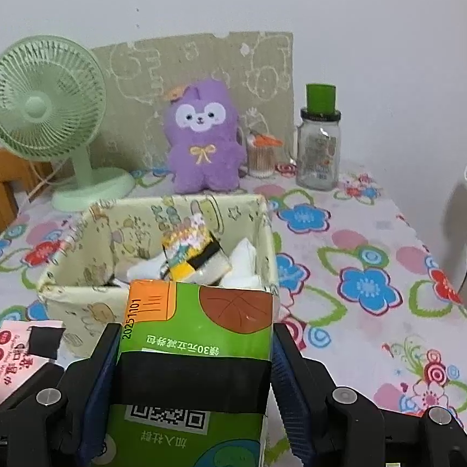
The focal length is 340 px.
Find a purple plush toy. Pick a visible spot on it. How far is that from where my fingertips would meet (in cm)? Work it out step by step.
Where the fingertips would meet: at (198, 339), depth ≈ 12.9 cm
Purple plush toy: at (205, 155), depth ≈ 56.4 cm
Forward = object depth − fingertip depth = 56.4 − 12.9 = 43.5 cm
Right of the fingertips ≈ 1.6 cm
Down from the fingertips ≈ -19.5 cm
Total distance = √(forward² + right² + down²) = √(43.5² + 1.6² + (-19.5)²) = 47.7 cm
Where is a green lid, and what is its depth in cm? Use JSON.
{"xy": [321, 93], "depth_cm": 48.2}
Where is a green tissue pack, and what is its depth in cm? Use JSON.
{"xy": [185, 432], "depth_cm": 8.3}
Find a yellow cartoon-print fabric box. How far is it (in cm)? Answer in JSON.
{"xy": [127, 229], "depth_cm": 38.6}
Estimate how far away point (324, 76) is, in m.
0.58
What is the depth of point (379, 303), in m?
0.33
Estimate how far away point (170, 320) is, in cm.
10.6
